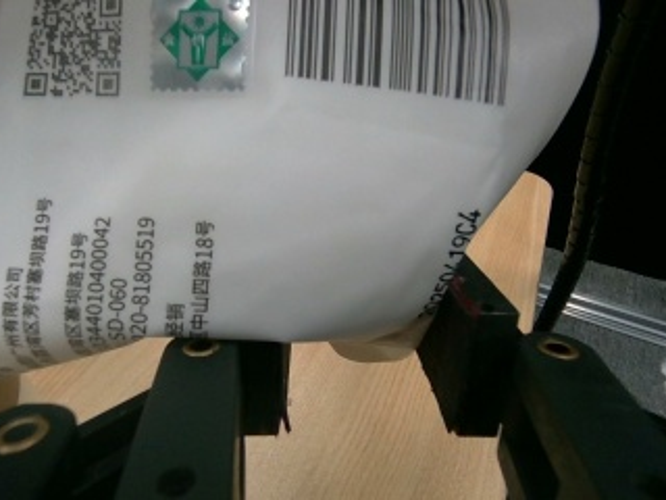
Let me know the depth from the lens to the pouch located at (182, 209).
~0.062 m
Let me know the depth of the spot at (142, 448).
~0.049 m
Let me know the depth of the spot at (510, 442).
~0.074 m
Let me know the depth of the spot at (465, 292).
~0.079 m
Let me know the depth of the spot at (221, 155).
~0.061 m
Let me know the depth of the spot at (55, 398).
~0.194 m
